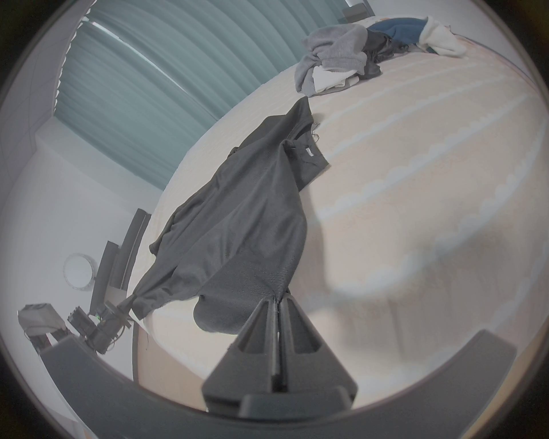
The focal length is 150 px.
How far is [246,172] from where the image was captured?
0.24 meters

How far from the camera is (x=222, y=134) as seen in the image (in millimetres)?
597

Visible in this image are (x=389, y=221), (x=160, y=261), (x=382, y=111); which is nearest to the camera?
(x=389, y=221)

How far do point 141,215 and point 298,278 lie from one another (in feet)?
8.73

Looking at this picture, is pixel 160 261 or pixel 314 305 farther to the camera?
pixel 160 261

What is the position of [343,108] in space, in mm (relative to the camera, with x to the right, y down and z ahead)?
(116, -184, 196)

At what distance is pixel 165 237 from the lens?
368mm

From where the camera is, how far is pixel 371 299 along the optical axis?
0.09m

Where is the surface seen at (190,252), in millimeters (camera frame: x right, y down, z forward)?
(-152, 59, 245)

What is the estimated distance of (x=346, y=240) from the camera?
0.388 feet

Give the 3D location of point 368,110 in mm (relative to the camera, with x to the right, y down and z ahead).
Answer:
(139, -161, 164)

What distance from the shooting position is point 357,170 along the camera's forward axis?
0.14 meters

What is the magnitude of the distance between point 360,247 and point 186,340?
0.27m

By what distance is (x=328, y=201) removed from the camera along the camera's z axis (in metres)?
0.14

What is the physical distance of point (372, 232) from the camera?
0.11 meters

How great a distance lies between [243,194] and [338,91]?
290 millimetres

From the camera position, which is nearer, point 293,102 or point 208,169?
point 293,102

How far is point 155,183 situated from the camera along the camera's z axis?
6.508 ft

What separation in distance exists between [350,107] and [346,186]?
0.16m

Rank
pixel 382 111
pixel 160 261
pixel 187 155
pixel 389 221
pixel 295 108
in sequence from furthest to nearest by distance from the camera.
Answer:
pixel 187 155
pixel 160 261
pixel 295 108
pixel 382 111
pixel 389 221

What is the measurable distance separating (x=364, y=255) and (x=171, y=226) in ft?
1.53

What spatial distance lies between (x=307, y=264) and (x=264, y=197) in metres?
0.10

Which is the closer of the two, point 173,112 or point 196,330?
point 196,330
